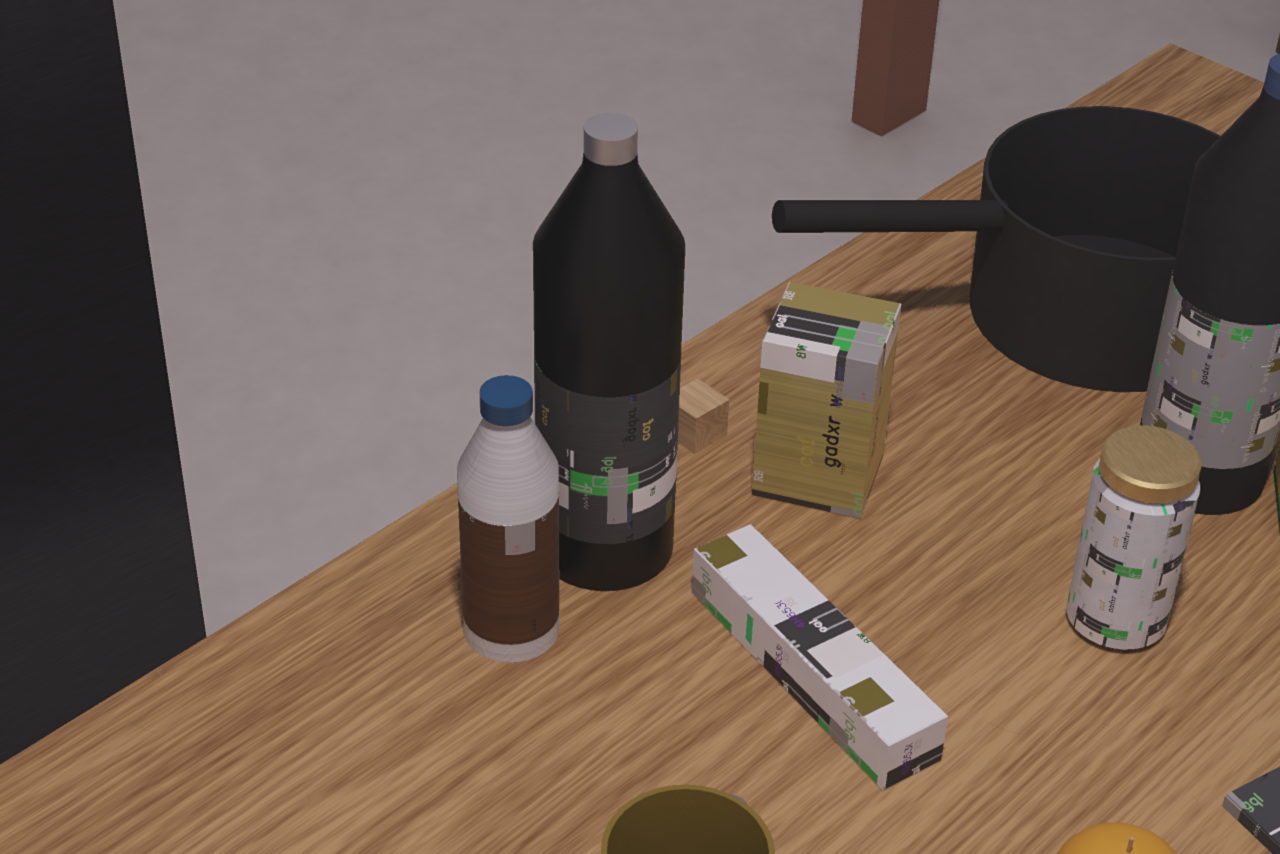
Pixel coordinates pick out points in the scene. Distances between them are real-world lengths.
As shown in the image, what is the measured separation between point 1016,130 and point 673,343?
0.442m

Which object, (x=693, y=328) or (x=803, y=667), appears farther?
(x=693, y=328)

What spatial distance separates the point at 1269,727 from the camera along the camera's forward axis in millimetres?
1285

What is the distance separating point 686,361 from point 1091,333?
283 mm

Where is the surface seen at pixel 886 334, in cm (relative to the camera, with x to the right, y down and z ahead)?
(15.4, -5.8, 136.4)

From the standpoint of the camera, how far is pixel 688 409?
4.782 ft

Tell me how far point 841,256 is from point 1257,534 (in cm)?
39.8

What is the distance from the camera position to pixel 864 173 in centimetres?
316.5

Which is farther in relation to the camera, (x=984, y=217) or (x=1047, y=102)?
(x=1047, y=102)

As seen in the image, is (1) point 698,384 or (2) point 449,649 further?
(1) point 698,384

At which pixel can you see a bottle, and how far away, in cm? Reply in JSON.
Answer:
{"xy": [610, 361], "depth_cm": 125.0}

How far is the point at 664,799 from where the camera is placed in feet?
3.619

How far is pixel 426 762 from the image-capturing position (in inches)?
49.23

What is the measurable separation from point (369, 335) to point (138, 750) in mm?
1614

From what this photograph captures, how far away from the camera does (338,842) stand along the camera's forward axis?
3.949ft

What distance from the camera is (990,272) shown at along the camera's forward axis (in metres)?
1.546

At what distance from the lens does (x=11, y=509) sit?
2038mm

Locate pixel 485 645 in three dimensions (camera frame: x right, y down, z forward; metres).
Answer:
(-0.093, 0.132, 1.310)
